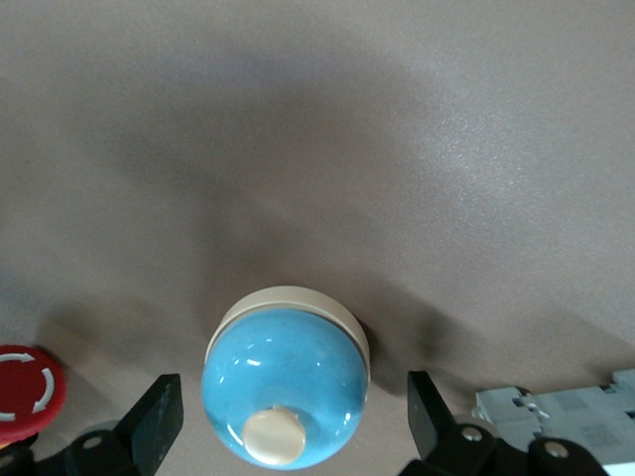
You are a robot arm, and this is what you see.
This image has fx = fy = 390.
Prompt: What's the distance from my viewpoint to the spot at pixel 591,66 (millimetres)? Leave out the unit.
Response: 117

Prompt: Let me know the depth of the spot at pixel 46,299. Report lengths in millimetres. Leave out the unit.
Response: 153

Prompt: Compare the depth of the blue bell at 285,388 and the spot at pixel 265,250; which is closer to the camera?
Response: blue bell at 285,388

